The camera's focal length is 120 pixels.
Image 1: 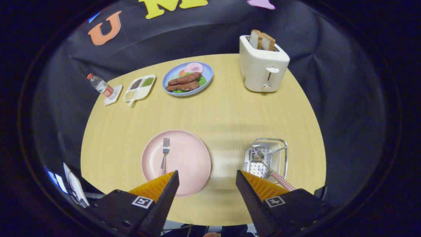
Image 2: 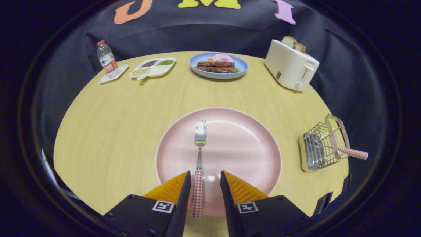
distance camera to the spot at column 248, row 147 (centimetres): 19.6
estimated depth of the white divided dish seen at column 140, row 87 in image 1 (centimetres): 44.7
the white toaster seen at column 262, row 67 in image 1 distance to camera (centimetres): 26.9
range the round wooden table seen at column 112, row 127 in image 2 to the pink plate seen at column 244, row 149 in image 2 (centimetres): 29.5
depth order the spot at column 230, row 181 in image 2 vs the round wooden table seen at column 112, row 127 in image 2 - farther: round wooden table seen at column 112, row 127 in image 2
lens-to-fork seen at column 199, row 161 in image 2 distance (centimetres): 17.2
